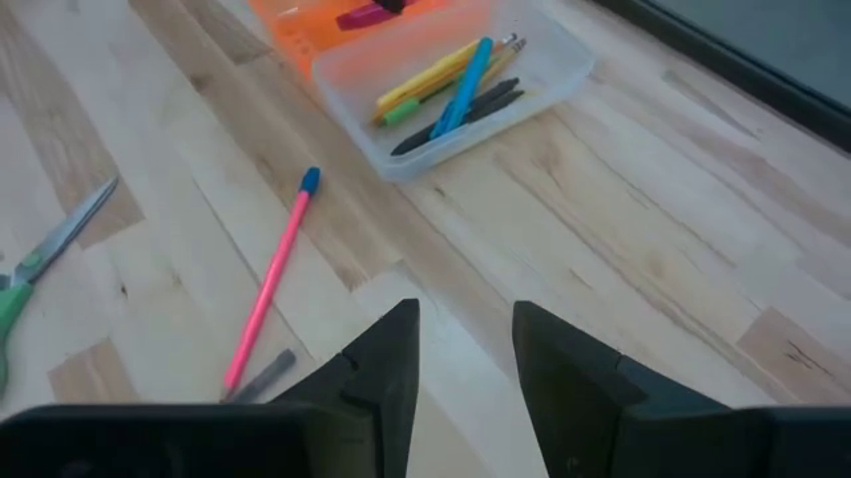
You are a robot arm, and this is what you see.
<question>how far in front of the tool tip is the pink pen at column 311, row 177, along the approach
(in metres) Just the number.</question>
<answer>0.237</answer>
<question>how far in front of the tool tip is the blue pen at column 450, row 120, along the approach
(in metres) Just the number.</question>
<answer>0.259</answer>
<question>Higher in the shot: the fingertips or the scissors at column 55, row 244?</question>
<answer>the scissors at column 55, row 244</answer>
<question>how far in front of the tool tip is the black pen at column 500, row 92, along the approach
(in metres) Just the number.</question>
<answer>0.309</answer>
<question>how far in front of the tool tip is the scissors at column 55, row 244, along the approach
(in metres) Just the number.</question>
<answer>0.191</answer>
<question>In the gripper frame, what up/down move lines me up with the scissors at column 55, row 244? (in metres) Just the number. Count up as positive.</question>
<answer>-0.053</answer>
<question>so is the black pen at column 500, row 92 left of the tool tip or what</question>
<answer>no</answer>
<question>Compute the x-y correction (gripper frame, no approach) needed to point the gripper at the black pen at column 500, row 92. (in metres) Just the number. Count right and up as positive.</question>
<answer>(0.053, 0.046)</answer>
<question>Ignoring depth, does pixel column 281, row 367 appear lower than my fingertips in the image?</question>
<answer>yes</answer>
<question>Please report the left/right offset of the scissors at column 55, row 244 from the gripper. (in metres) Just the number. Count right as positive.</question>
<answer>-0.277</answer>
